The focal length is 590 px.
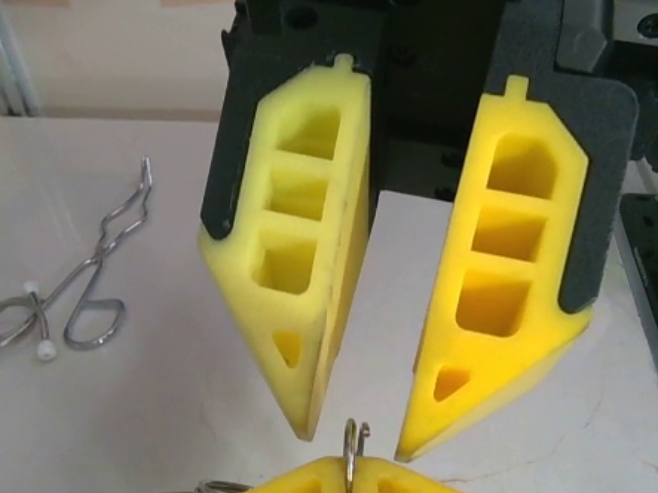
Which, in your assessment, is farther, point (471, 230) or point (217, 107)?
point (217, 107)

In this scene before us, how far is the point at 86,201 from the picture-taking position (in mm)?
557

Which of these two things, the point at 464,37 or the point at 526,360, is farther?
the point at 464,37

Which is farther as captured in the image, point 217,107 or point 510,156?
point 217,107

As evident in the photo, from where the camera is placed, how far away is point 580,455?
300 millimetres

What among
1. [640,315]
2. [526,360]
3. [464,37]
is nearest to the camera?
[526,360]

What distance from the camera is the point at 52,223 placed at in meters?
0.528

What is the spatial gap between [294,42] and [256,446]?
25.7cm

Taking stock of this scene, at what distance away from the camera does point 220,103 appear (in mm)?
763

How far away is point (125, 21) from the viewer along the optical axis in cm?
73.0

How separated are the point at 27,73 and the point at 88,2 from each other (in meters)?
0.147

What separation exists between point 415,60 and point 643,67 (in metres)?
0.049

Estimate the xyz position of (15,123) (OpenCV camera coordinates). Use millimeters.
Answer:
(-386, -150, 730)

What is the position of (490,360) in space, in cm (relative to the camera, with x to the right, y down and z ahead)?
(2.6, 1.8, 9.3)

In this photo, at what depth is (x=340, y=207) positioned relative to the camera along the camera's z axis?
0.101 m

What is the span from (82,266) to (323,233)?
41.5 centimetres

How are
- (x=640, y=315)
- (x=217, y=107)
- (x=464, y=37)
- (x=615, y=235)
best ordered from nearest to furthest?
(x=464, y=37)
(x=640, y=315)
(x=615, y=235)
(x=217, y=107)

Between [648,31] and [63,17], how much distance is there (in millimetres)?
780

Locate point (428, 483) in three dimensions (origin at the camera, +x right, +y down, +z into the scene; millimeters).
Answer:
(14, 33, 79)

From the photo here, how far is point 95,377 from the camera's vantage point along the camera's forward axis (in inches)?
14.55

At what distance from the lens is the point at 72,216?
53.8 centimetres

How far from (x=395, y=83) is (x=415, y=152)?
0.021 metres

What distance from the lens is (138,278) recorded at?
0.452 meters
